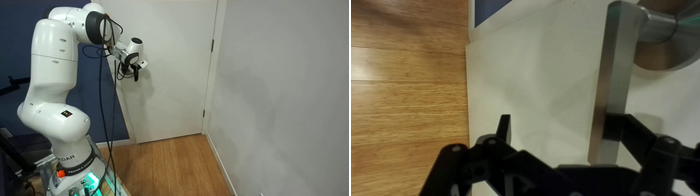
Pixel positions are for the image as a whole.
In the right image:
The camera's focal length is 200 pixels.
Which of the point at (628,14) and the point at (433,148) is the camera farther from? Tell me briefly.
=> It would be the point at (433,148).
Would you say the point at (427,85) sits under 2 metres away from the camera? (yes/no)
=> yes
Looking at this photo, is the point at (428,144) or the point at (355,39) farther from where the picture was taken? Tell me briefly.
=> Farther: the point at (428,144)
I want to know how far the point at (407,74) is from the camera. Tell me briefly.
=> 0.897 metres from the camera.
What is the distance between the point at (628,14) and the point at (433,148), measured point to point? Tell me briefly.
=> Just about 1.058 metres.
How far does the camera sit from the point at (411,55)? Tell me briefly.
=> That's 0.891 metres.
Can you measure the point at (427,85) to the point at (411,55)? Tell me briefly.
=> My estimate is 0.144 metres.
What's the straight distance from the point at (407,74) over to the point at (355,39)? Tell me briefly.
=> 0.220 metres
